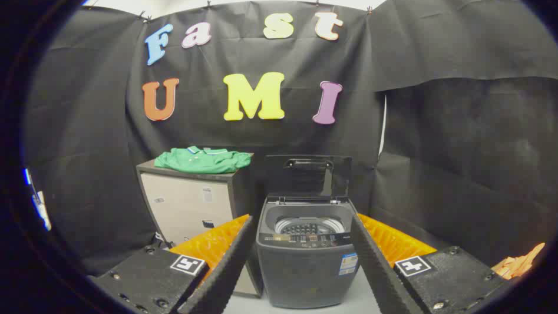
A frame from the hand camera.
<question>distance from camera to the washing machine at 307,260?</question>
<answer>21.6 inches</answer>
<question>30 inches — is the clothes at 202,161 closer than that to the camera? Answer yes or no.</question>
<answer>Yes</answer>
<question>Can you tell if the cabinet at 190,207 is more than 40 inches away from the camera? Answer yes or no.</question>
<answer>No</answer>
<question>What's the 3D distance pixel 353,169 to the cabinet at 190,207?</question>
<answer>37.1 inches</answer>
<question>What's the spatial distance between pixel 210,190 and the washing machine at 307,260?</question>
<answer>16.0 inches</answer>
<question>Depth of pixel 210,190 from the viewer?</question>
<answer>21.6 inches</answer>
